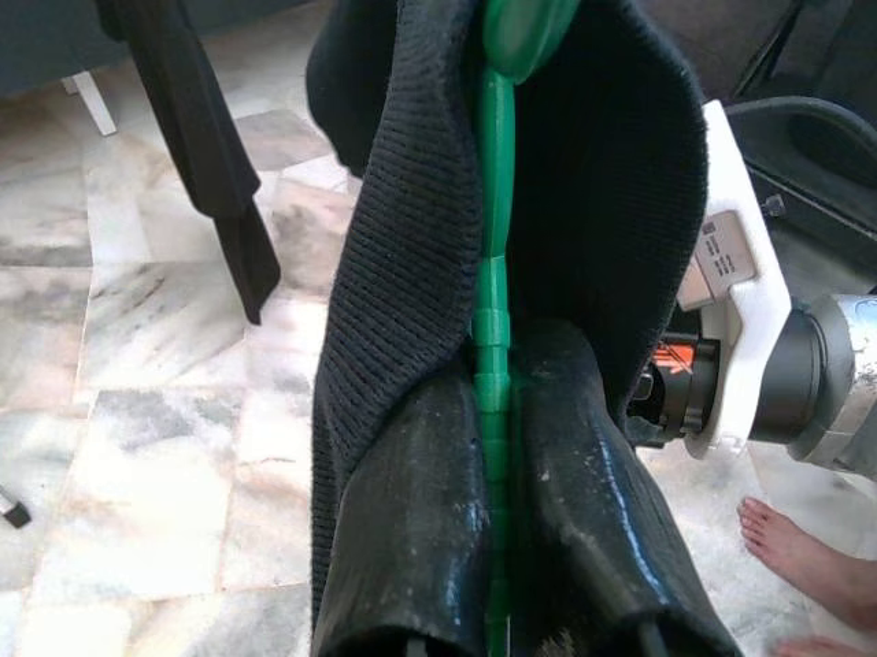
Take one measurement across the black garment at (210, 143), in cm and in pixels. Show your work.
Physical size ≈ 11.3 cm
Edge pixels: (175, 162), (236, 131)
Apparent size = √((236 - 175)² + (162 - 131)²) = 68 px
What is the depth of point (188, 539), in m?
0.841
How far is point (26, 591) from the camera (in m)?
0.790
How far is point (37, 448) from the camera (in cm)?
91.1
